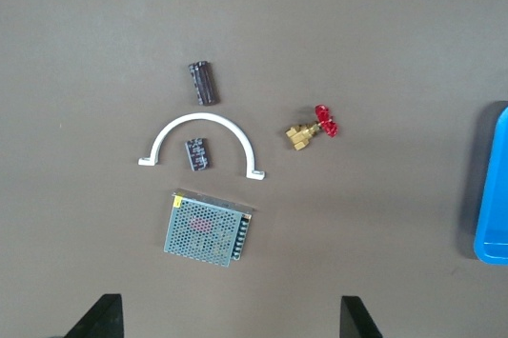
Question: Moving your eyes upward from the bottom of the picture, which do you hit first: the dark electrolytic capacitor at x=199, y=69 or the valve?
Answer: the valve

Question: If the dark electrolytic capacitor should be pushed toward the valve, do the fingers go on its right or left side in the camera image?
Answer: left

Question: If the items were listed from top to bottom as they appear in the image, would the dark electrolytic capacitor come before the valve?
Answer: yes

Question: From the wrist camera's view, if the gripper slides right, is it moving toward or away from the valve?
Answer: toward

